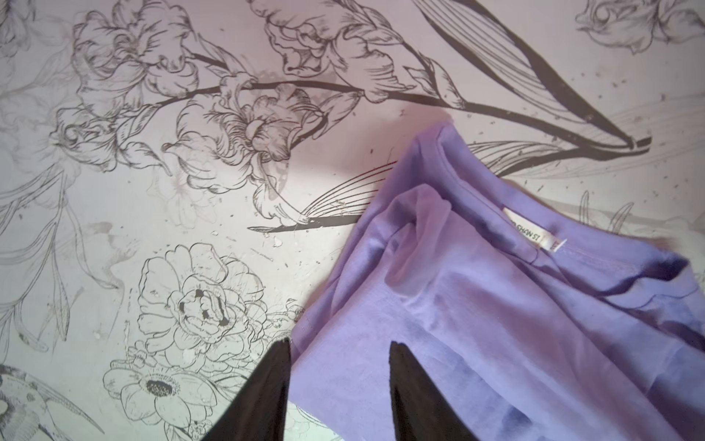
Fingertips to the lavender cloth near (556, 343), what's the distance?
13.2 cm
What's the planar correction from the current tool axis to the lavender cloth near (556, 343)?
right: 12.3 cm and down: 3.6 cm
